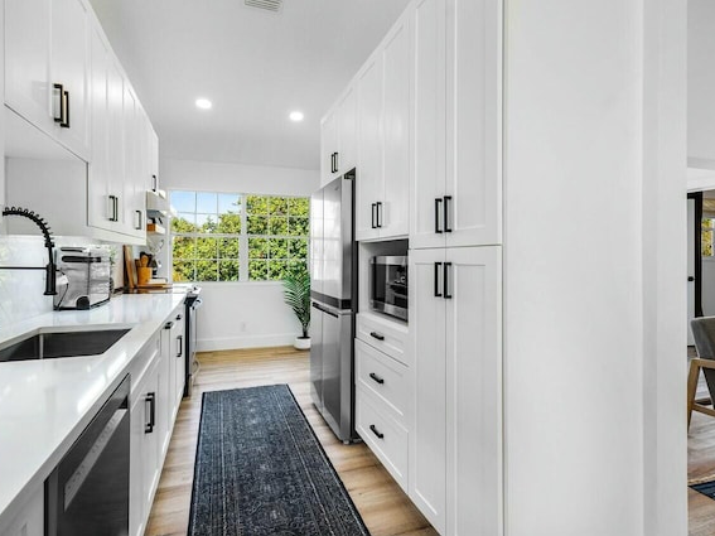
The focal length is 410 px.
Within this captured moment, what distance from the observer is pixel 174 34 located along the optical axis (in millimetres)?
2772

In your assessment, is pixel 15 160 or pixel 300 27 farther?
pixel 300 27

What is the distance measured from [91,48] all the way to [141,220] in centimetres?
148

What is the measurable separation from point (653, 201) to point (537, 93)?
1.59ft

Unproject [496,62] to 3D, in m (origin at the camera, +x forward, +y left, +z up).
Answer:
(1.30, -0.45, 0.66)

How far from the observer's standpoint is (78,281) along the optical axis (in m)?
2.55

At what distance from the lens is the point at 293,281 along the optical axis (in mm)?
5661

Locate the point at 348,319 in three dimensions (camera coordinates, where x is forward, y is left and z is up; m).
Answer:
(2.68, 0.06, -0.34)

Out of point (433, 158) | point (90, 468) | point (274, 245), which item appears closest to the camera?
point (90, 468)

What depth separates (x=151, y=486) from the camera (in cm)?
187

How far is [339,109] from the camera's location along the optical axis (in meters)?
2.90

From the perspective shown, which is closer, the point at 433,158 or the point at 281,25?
the point at 433,158

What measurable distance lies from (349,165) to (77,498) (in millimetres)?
2248

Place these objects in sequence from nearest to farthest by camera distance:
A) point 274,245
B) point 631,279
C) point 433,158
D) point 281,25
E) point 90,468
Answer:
point 90,468, point 631,279, point 433,158, point 281,25, point 274,245

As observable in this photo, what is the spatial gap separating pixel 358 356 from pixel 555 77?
74.2 inches

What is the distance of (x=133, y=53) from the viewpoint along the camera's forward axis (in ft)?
9.86

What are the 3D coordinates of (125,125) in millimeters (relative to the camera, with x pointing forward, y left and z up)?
(2565, 1447, 890)

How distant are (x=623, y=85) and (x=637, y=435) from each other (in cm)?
109

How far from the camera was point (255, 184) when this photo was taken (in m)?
5.72

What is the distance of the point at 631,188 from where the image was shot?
125cm

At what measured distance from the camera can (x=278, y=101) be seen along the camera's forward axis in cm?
389

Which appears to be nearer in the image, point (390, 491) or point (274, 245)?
point (390, 491)

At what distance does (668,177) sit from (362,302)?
5.86ft
